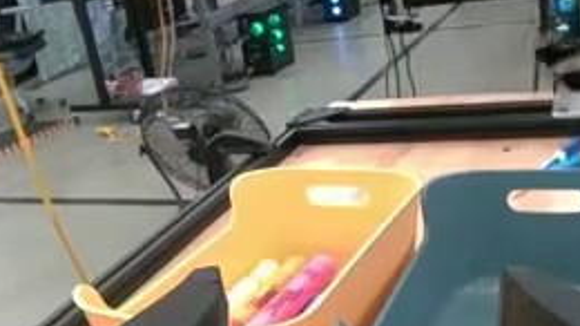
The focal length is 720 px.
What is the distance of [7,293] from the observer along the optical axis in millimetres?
2280

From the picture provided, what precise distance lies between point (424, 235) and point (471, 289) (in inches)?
2.13

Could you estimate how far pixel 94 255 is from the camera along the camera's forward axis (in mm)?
2433

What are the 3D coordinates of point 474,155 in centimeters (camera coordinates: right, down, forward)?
(18.4, -0.8, 72.3)

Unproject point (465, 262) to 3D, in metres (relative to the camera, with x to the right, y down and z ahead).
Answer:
(0.116, 0.066, 0.476)

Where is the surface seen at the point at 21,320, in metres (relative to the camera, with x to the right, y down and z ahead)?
(-0.788, 0.462, 2.111)

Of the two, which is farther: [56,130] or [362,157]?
[56,130]

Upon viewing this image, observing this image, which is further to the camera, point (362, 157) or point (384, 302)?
point (362, 157)

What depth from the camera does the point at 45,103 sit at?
419.7 centimetres

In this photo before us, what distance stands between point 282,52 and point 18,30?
1.525 meters

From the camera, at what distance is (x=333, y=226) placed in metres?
0.508

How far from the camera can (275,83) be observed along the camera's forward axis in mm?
3850

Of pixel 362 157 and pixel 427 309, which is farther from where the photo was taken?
pixel 362 157

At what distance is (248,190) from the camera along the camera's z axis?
0.526 meters

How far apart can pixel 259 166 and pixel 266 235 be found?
27.6 cm

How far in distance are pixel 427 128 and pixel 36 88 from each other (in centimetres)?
390.1

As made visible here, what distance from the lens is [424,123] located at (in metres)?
0.796

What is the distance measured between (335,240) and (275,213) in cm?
4.9

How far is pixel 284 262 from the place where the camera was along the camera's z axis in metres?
0.521

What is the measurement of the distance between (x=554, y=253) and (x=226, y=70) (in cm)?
363.2

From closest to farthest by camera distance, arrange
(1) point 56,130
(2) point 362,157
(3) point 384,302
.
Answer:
(3) point 384,302, (2) point 362,157, (1) point 56,130

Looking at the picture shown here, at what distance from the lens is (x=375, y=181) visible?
1.586 ft

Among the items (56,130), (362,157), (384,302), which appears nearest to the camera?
(384,302)
